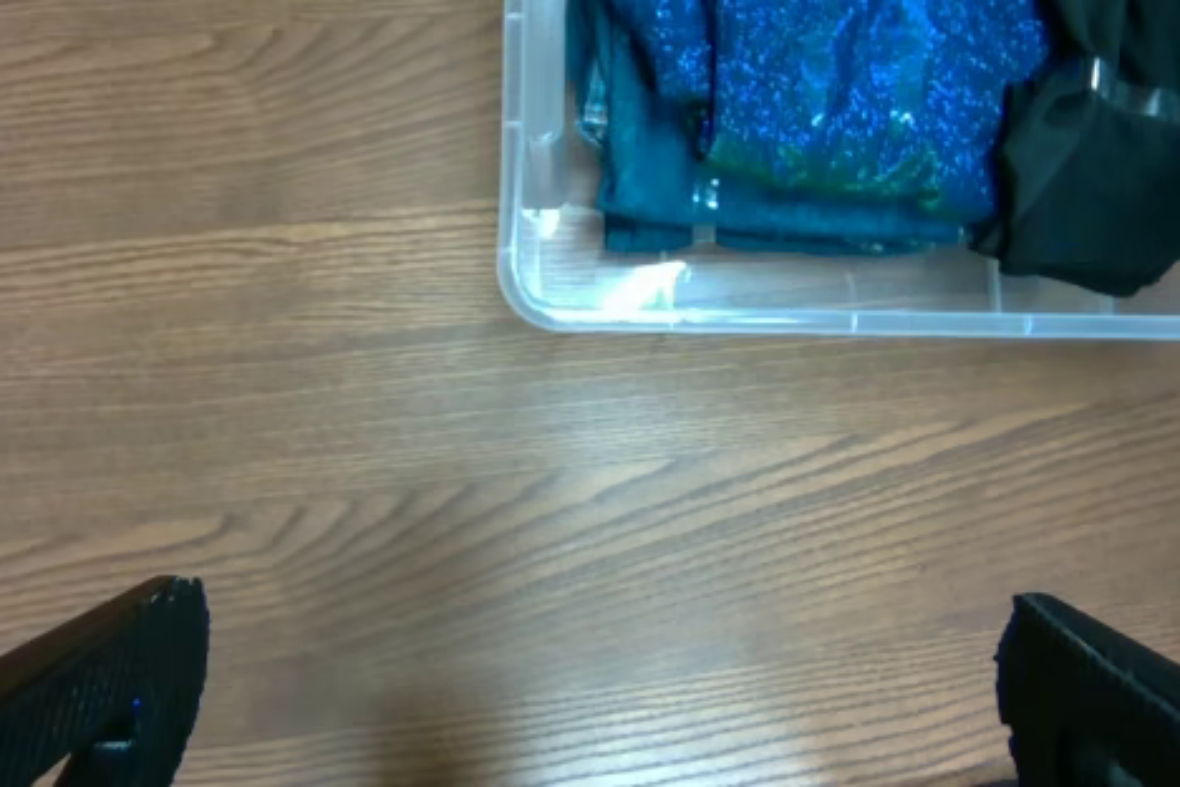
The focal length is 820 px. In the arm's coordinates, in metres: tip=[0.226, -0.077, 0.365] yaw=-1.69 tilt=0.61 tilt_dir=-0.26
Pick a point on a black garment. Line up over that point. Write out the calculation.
Black garment: at (1125, 152)
Going straight down, the gripper lands at: (529, 492)
Error right in the picture ≈ 0.284 m
Error up in the picture ≈ 0.171 m
Picture right, in the arm's axes = (cos(yaw), sin(yaw)) = (cos(-1.69), sin(-1.69)) = (-0.119, -0.993)
Picture up, in the arm's axes = (-sin(yaw), cos(yaw)) = (0.993, -0.119)
Move = error right * picture right + error up * picture up = 0.284 * (-0.119, -0.993) + 0.171 * (0.993, -0.119) = (0.136, -0.302) m
Goal = tip + move = (0.226, -0.077) + (0.136, -0.302) = (0.362, -0.379) m
Length of the move = sqrt(0.136^2 + (-0.302)^2) = 0.331 m
Lined up to begin with (within 0.02 m)? 0.331 >= 0.02, so no
